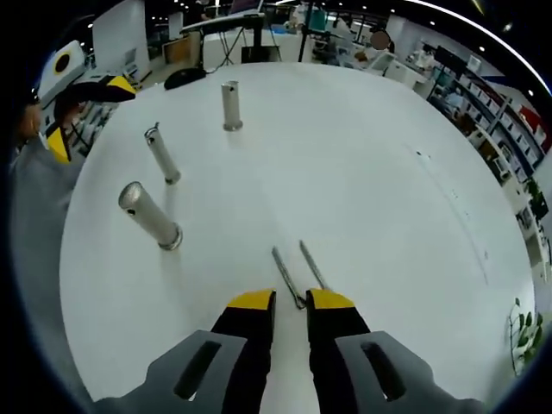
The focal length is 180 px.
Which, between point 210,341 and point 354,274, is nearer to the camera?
point 210,341

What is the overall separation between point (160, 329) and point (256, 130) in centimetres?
23.8

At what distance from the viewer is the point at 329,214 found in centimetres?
16.3

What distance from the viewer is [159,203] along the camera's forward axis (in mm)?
149

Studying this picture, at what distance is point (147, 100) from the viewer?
275 mm

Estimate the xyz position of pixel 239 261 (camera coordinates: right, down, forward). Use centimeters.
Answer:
(-3.5, 4.0, 13.2)

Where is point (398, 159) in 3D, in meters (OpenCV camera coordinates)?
(0.168, -0.075, 0.227)

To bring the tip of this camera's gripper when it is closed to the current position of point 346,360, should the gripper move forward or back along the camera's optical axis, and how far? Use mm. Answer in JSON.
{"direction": "back", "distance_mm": 83}

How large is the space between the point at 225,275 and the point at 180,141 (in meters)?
0.179

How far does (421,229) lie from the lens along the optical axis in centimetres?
16.5

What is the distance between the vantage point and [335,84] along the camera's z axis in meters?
0.359

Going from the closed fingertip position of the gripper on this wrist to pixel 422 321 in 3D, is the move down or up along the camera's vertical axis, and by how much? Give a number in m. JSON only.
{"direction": "down", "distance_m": 0.044}

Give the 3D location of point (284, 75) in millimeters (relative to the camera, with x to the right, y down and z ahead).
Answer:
(-3, -326, 356)

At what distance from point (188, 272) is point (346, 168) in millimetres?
190

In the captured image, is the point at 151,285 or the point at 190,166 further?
the point at 190,166

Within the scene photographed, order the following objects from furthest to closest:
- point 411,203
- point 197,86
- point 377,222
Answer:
point 197,86, point 411,203, point 377,222

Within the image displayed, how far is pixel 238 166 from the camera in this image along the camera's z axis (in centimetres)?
18.1

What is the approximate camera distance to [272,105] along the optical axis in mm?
259

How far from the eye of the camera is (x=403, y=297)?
12.5 centimetres

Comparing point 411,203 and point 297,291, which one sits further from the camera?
point 411,203

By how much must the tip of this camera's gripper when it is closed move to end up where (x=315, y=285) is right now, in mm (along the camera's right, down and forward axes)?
(18, -5, 3)

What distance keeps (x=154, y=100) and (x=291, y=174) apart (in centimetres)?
37.1

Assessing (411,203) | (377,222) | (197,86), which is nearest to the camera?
(377,222)

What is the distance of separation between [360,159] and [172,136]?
0.834ft

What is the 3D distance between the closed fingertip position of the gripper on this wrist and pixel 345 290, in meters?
0.043

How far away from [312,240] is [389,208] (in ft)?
0.320

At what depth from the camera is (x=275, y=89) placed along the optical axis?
0.982 ft
